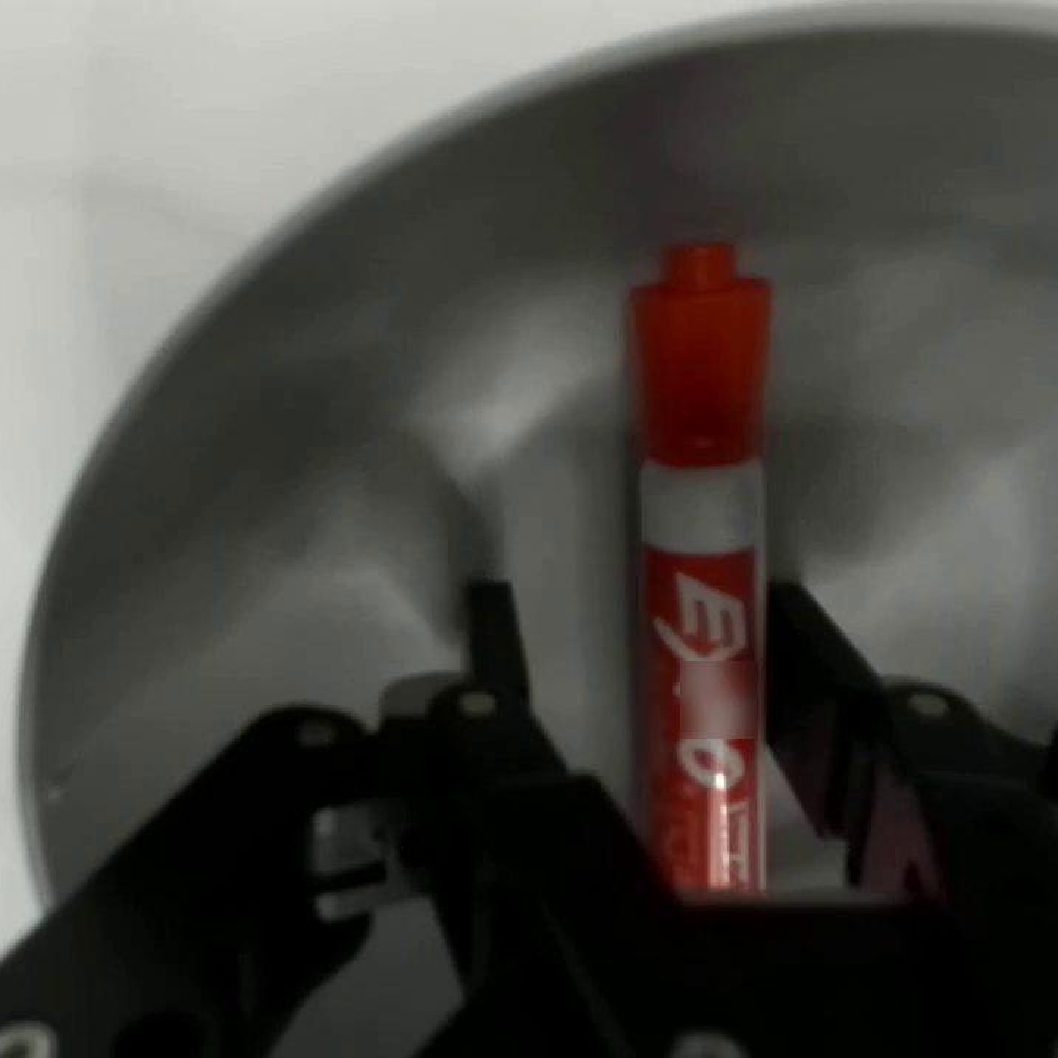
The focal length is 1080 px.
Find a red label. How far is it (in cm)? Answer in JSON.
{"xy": [681, 707], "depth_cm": 15.5}
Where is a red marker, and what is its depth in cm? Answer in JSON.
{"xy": [703, 509], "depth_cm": 14.8}
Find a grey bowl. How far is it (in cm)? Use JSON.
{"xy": [218, 616], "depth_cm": 14.0}
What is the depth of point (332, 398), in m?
0.139
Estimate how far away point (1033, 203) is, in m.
0.128
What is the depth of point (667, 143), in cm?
11.8
